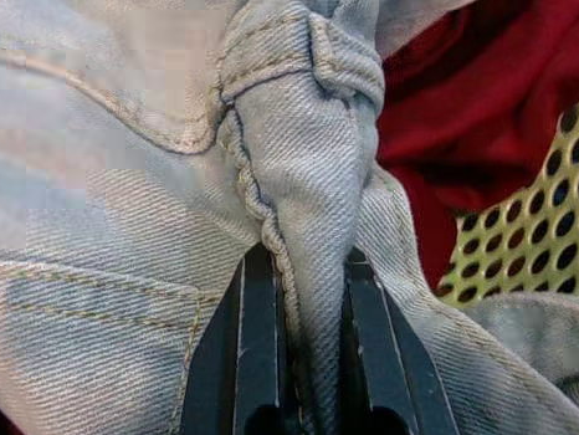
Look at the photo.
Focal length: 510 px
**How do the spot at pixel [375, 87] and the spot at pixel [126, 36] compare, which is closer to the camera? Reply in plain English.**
The spot at pixel [375, 87], I think.

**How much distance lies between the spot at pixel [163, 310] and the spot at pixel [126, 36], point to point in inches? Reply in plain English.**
I get 3.1 in.

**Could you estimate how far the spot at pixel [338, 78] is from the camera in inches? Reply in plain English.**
3.8 in from the camera.

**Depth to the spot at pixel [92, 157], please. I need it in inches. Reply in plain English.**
Approximately 4.5 in.

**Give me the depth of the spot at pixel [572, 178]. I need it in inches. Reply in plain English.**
It's 6.4 in away.

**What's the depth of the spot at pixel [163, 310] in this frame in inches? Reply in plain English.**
The depth is 3.9 in.

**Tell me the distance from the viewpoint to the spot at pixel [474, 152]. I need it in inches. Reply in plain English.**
The depth is 6.5 in.

